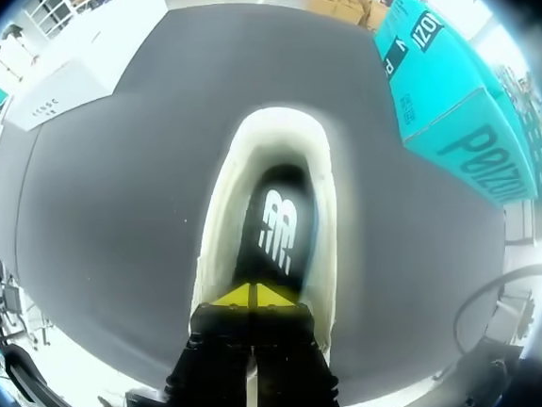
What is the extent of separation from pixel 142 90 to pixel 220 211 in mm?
237

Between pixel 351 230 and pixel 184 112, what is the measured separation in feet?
0.751

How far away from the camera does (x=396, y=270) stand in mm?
193

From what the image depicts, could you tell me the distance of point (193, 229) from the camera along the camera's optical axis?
182mm

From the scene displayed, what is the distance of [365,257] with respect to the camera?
192 millimetres

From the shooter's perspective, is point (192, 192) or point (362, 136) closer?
point (192, 192)

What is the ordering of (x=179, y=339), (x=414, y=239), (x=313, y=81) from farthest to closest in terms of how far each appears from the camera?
(x=313, y=81), (x=414, y=239), (x=179, y=339)

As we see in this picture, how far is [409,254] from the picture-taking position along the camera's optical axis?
0.647 ft

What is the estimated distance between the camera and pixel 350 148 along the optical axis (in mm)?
210

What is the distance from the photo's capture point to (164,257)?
175mm

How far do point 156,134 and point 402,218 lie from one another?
308 millimetres

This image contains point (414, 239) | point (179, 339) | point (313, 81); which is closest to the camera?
point (179, 339)

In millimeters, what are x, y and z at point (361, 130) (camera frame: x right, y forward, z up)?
(112, 216, 90)

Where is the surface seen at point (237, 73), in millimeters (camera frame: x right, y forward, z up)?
(-40, 216, 169)

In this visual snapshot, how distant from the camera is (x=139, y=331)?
15.7 cm

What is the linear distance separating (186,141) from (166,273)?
14.2 centimetres

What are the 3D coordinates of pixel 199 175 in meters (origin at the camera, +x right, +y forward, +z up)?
(-0.072, 0.191, 0.029)

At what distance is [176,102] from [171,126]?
0.122 feet

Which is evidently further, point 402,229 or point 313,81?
point 313,81

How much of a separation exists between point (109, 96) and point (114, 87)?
18 millimetres

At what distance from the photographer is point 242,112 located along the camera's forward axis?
20.7 centimetres

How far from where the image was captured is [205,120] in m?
0.202

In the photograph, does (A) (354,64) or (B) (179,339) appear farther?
(A) (354,64)
